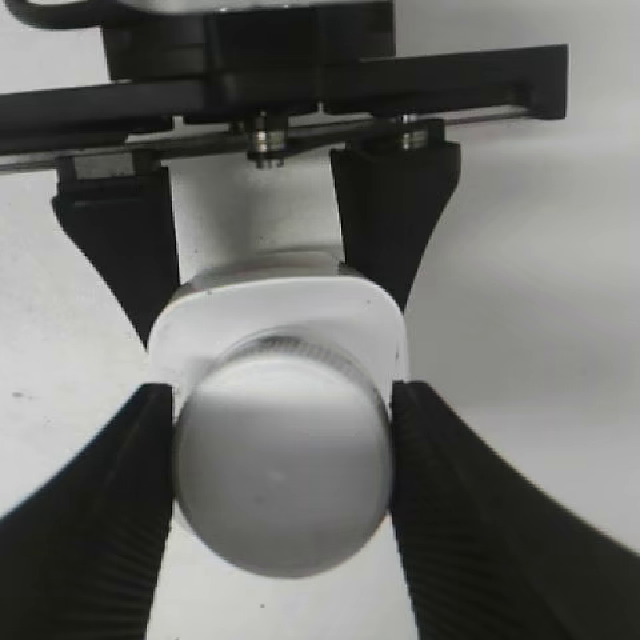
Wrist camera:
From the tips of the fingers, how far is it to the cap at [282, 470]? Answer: 1.7 centimeters
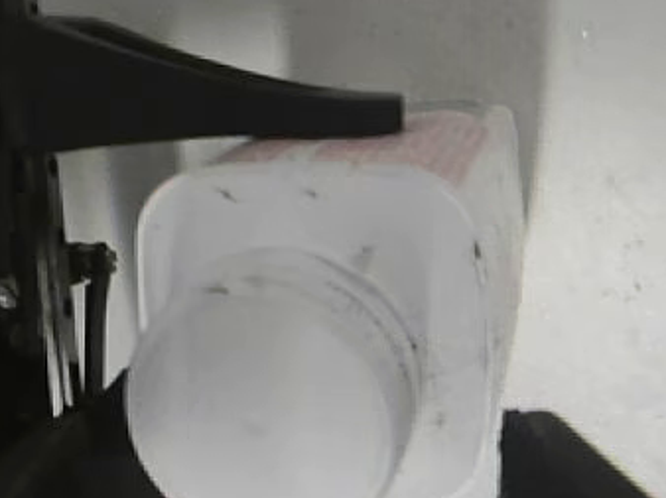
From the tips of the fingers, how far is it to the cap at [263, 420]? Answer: 0.9 centimeters
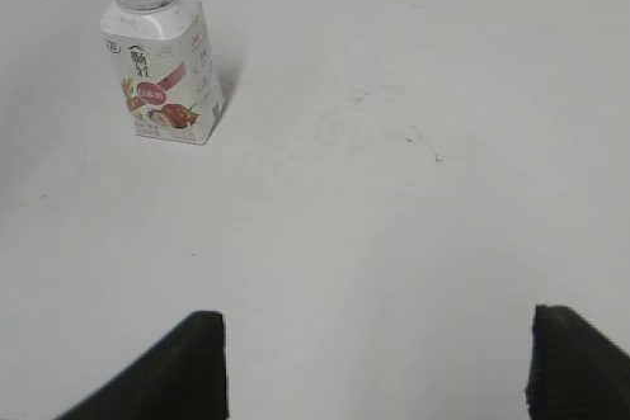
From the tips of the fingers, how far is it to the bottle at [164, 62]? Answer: 34.8 centimeters
